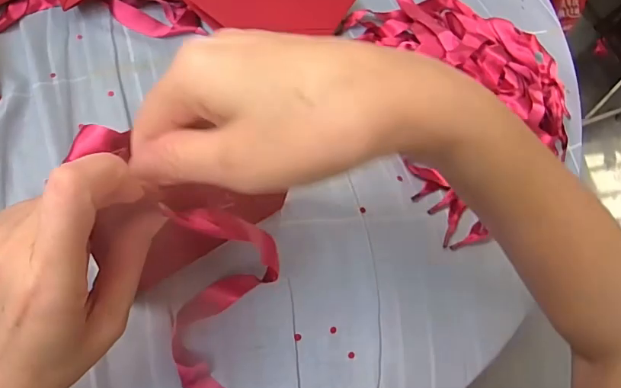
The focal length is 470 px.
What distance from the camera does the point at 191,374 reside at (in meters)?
0.274

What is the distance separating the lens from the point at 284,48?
148 millimetres

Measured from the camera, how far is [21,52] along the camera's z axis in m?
0.357

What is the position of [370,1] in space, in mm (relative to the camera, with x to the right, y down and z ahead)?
(73, -209, 490)

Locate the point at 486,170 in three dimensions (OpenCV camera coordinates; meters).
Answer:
(0.063, -0.007, 0.158)

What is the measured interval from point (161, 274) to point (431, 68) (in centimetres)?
23.6

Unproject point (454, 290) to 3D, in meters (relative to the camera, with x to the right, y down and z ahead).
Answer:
(0.119, 0.077, 0.365)

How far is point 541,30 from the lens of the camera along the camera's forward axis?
59.3 cm

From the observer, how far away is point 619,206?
1.762m

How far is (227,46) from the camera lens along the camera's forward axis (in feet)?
0.496

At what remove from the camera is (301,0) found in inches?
17.01

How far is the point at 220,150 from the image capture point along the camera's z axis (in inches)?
6.03

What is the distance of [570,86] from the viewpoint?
54.0cm
